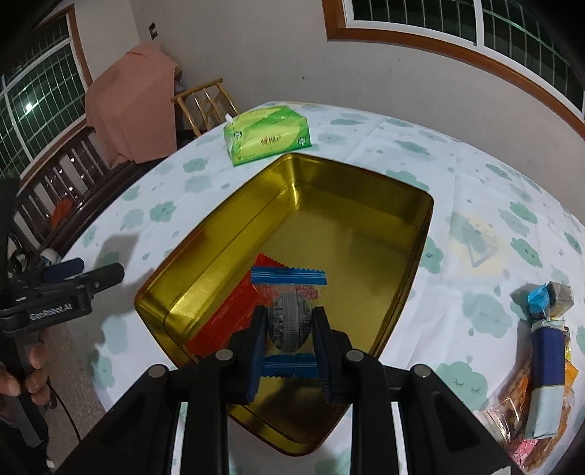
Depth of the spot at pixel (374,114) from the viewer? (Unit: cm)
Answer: 43.8 centimeters
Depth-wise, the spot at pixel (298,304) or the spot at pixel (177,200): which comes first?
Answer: the spot at pixel (298,304)
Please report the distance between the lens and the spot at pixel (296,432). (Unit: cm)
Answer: 12.2 centimeters
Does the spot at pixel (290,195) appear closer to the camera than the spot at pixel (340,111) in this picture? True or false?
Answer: true
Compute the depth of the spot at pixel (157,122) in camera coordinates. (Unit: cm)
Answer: 144.9 centimeters
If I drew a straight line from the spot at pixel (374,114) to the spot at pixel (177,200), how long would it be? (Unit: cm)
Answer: 47.1 centimeters
